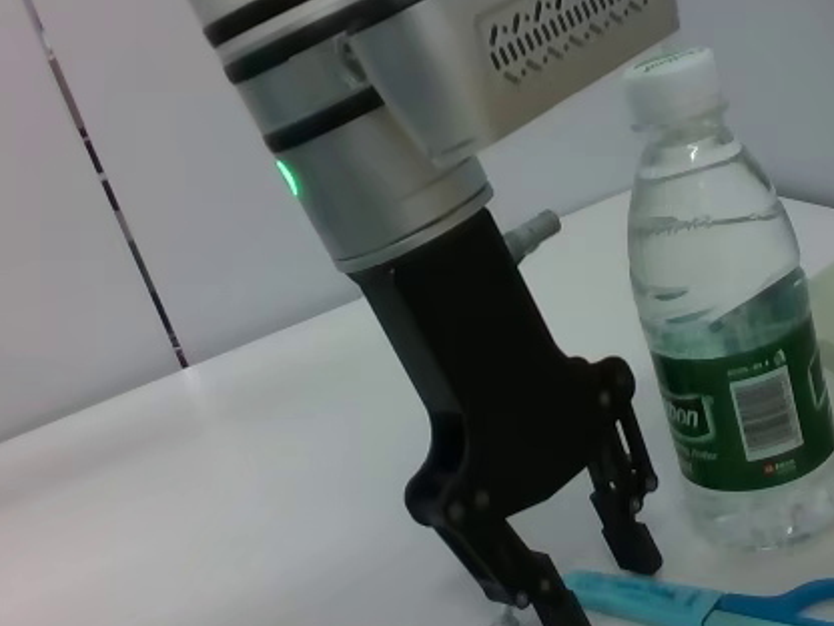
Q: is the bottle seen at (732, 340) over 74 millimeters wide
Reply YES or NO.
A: NO
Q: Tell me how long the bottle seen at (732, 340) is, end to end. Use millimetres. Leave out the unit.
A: 178
